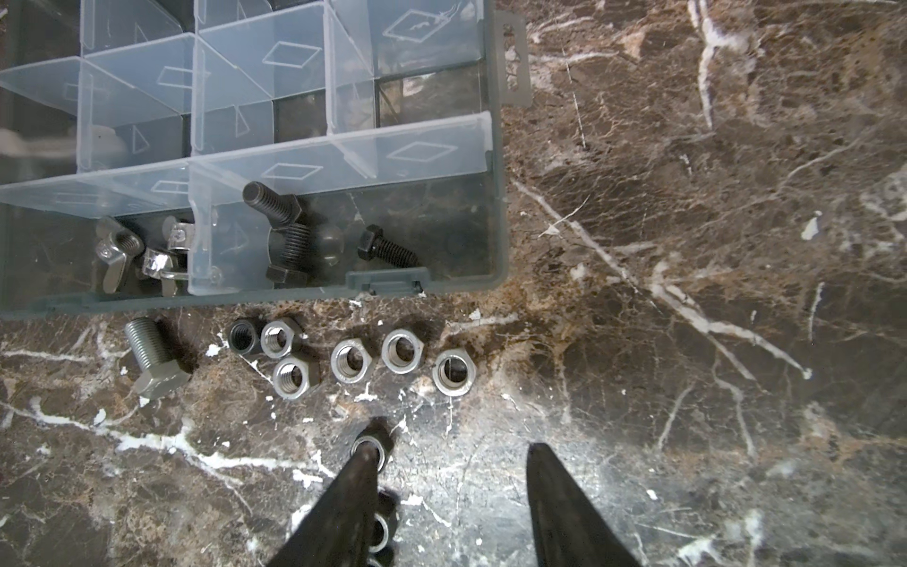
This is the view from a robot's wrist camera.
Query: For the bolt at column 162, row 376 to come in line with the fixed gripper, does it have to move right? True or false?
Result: True
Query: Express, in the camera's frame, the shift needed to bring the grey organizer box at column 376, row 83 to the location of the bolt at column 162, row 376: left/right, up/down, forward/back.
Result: Left by 13.0 cm, down by 17.3 cm, back by 0.7 cm
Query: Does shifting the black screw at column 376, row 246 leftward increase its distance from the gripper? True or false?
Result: True
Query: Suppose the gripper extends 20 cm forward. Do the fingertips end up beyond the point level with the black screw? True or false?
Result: True
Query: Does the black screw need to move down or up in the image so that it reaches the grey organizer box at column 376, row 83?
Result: Up
